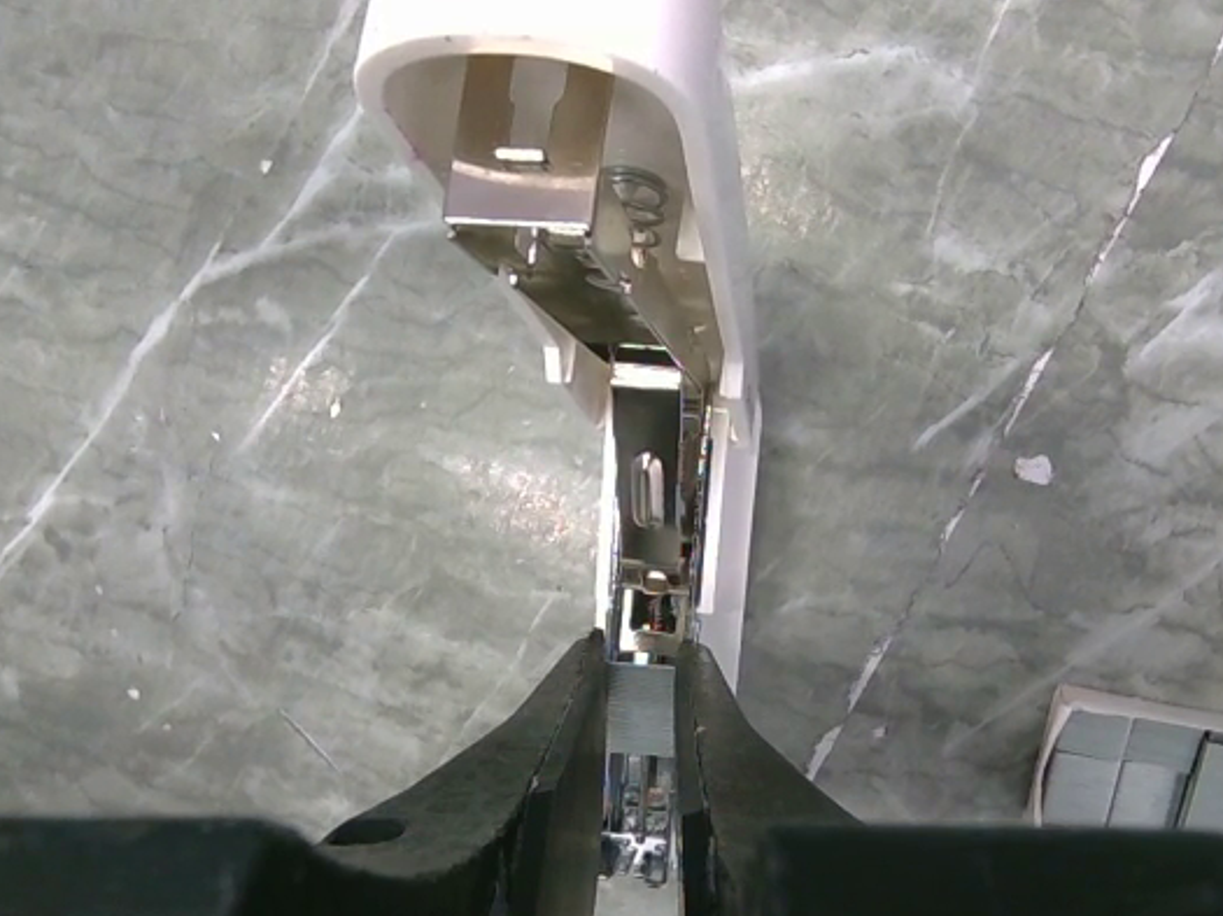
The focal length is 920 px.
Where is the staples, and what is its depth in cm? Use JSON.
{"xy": [639, 709], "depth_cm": 15.4}
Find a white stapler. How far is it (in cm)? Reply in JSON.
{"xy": [613, 257], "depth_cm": 8.6}
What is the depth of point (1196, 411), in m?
0.168
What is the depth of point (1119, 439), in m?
0.171
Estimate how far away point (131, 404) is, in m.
0.202
